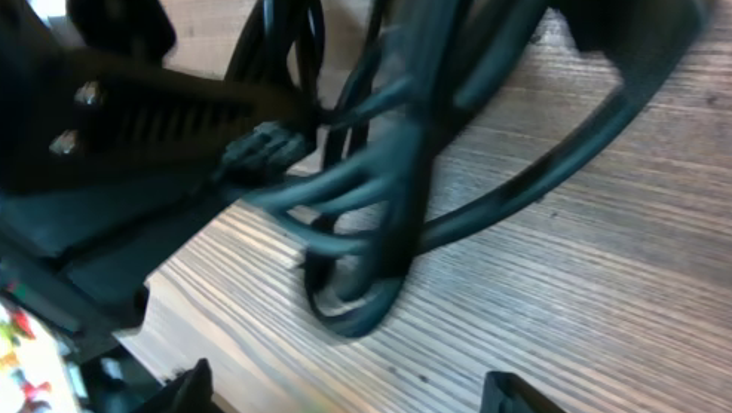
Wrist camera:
distance from camera to the surface at column 186, row 152:
12 cm
the surface at column 170, row 132 distance from viewpoint:
13 cm
closest to lens, the surface at column 92, row 290 or the surface at column 254, row 275:
The surface at column 92, row 290
the surface at column 199, row 281 depth value:
38 cm
the surface at column 131, row 193 depth (from camera):
12 cm
Euclidean distance the surface at column 170, row 132 to the surface at column 254, row 275:
20 cm
